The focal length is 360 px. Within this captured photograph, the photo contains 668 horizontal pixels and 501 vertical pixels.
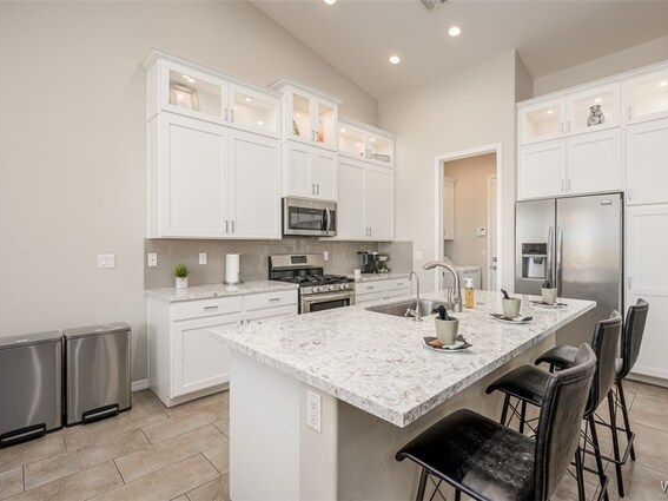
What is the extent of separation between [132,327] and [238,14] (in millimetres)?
3349

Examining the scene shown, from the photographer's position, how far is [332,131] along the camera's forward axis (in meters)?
4.32

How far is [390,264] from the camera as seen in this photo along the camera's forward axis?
5.38m

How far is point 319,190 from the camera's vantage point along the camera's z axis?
416 centimetres

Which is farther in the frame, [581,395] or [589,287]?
[589,287]

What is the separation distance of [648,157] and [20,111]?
17.0ft

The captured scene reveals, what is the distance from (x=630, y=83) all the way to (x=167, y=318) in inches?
182

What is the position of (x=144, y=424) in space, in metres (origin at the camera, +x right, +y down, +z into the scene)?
(-1.36, 1.25, 2.69)

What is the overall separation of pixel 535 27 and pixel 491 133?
1092 mm

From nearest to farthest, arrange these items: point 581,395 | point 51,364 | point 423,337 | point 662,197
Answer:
point 581,395 < point 423,337 < point 51,364 < point 662,197

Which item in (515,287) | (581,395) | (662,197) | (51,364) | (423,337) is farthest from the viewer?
(515,287)

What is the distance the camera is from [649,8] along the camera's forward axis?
3230 millimetres

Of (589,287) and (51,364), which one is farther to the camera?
(589,287)

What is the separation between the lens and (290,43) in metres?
4.45

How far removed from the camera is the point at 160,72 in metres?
3.09

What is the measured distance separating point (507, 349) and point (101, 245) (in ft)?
10.4

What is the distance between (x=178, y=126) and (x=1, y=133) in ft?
3.81

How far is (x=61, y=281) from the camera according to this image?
9.67 feet

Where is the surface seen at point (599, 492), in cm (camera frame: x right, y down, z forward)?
(139, 126, 184)

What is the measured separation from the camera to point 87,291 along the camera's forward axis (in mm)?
3065

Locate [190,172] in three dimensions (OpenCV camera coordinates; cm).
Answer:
(-124, -68, 323)

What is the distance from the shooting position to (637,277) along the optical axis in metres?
3.27

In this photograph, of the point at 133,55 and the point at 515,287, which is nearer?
the point at 133,55
